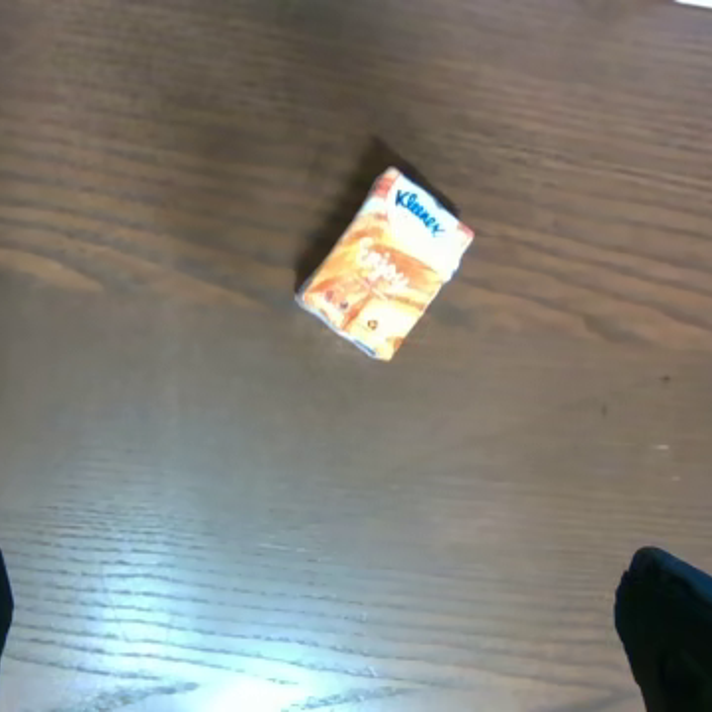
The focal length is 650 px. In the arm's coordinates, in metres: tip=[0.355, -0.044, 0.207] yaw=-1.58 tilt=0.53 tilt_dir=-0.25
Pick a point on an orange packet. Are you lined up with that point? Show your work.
Orange packet: pixel (386, 269)
Going straight down, the gripper lands at: (247, 452)
Error right in the image ≈ 0.060 m
Error up in the image ≈ 0.085 m
Image right, in the arm's axes = (cos(yaw), sin(yaw)) = (cos(-1.58), sin(-1.58)) = (-0.009, -1.000)
Image up, in the arm's axes = (-sin(yaw), cos(yaw)) = (1.000, -0.009)
Move = error right * image right + error up * image up = 0.060 * (-0.009, -1.000) + 0.085 * (1.000, -0.009) = (0.084, -0.061) m
Goal = tip + move = (0.355, -0.044) + (0.084, -0.061) = (0.439, -0.105) m
Distance to move = sqrt(0.084^2 + (-0.061)^2) = 0.104 m
Lined up (within 0.02 m)? 0.104 >= 0.02, so no
